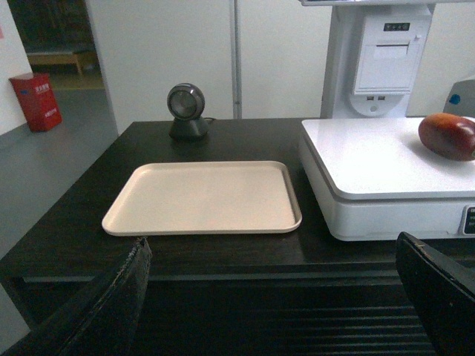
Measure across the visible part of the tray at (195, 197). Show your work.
True span: about 30.1 cm
Edge pixels: (116, 199), (295, 196)
Span in the image = sqrt((295 - 116)^2 + (199 - 196)^2) = 179 px
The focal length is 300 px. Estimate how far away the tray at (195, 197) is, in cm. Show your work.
Depth = focal length * true span / span in the image = 300 * 30.1 / 179 = 50.4 cm
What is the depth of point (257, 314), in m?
0.413
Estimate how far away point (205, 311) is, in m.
0.409
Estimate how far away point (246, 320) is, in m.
0.417
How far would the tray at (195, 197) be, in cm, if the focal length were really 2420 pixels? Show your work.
Depth = focal length * true span / span in the image = 2420 * 30.1 / 179 = 406.9 cm
